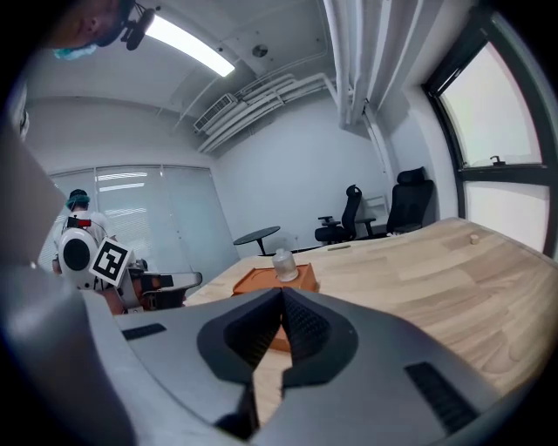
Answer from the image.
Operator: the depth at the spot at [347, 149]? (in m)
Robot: 1.78 m
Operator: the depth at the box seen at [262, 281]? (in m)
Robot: 0.42 m
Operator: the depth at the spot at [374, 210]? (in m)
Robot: 1.79 m
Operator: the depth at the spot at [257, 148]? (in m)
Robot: 2.33 m
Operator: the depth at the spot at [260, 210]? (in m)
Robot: 2.55 m
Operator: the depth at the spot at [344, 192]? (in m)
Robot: 1.94 m
